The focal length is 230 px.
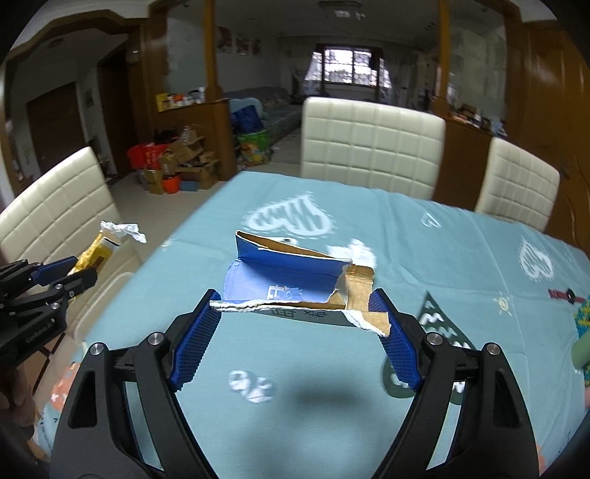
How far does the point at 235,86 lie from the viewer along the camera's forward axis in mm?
3256

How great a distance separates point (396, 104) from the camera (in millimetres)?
4313

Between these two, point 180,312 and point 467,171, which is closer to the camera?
point 180,312

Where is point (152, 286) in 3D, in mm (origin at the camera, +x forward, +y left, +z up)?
(297, 220, -78)

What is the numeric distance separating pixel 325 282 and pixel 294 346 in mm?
155

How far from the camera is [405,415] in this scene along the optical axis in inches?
6.29

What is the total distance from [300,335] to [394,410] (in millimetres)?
142

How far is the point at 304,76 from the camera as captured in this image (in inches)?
185.37

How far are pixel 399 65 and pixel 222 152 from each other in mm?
4805

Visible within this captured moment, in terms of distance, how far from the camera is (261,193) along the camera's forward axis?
505 mm

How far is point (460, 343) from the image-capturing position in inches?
8.38

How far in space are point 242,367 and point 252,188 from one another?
408 millimetres

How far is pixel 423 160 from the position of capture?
52.0 cm

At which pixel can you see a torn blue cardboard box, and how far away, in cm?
(288,278), 12.0 cm

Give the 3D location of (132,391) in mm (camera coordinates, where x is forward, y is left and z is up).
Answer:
(167, 192, -184)

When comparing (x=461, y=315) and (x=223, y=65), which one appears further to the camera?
(x=223, y=65)

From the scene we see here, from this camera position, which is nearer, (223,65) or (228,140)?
(228,140)

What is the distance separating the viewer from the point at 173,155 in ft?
6.438
